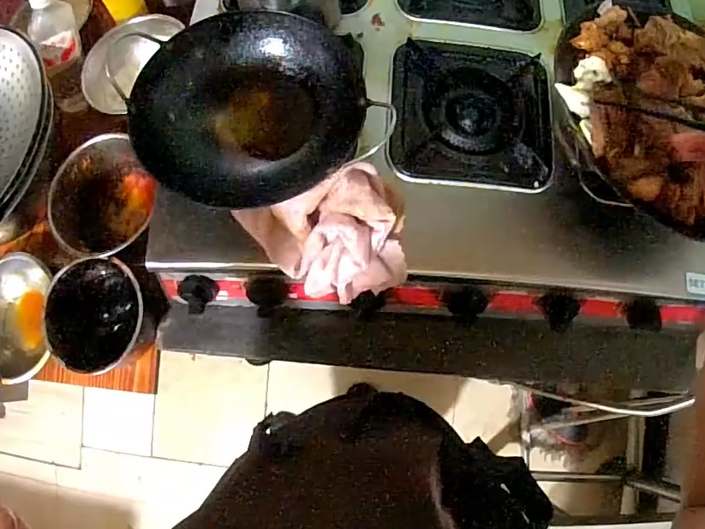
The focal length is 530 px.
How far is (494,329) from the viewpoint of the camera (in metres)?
0.57

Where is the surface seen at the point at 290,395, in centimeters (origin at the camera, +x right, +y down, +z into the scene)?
(-17.1, 34.9, 138.1)

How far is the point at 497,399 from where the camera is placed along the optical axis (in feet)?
4.34

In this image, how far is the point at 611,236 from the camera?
53.1 cm

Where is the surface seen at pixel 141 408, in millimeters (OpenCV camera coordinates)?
(-609, 387, 1372)

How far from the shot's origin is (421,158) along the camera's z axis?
21.65 inches

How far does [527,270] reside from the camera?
21.39 inches

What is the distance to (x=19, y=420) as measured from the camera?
52.69 inches

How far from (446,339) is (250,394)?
886 millimetres

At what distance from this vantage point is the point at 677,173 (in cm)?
42.8

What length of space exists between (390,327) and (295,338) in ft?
0.36

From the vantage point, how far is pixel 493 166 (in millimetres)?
541

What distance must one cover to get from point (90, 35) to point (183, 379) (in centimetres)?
93.0

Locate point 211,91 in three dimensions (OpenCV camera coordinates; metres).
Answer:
(-0.144, -0.180, 0.507)

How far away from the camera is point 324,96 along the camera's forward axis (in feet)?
1.75

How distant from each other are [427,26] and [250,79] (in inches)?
8.59
